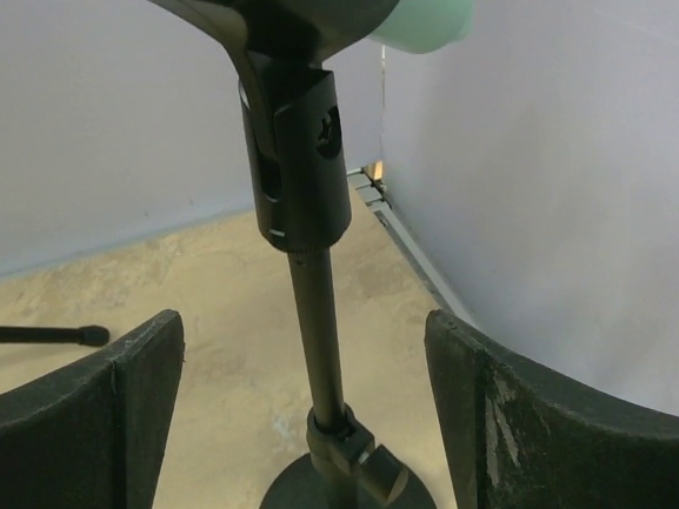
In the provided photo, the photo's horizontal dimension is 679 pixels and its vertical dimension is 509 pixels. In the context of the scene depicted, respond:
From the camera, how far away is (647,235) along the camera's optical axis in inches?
10.75

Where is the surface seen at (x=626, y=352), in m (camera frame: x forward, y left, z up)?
(0.310, -0.170, -0.058)

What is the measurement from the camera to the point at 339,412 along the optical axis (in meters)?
0.192

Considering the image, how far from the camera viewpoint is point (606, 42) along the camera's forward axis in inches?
10.36

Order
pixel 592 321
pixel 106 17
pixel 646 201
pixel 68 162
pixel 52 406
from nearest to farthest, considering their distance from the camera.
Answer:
pixel 52 406 < pixel 646 201 < pixel 592 321 < pixel 106 17 < pixel 68 162

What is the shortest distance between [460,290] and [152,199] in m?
0.324

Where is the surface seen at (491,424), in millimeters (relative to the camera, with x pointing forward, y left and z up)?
(97, -29, -32)

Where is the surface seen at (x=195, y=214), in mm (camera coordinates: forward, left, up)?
(551, 157, 43)

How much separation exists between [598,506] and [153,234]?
0.528 metres

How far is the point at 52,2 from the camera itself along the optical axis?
1.295 feet

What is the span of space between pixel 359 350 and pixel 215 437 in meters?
0.127

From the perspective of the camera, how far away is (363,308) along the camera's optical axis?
0.437 metres

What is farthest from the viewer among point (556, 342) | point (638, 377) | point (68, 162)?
point (68, 162)

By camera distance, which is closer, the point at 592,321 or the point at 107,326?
the point at 592,321

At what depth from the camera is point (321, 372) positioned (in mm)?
173

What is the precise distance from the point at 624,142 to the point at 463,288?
215 millimetres

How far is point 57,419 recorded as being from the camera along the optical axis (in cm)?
7.2

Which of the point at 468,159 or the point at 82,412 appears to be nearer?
the point at 82,412

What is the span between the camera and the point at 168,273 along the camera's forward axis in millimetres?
483

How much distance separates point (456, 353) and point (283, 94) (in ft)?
0.229

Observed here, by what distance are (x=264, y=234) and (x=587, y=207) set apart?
246 millimetres

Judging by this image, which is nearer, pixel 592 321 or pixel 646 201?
pixel 646 201

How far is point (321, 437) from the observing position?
198mm
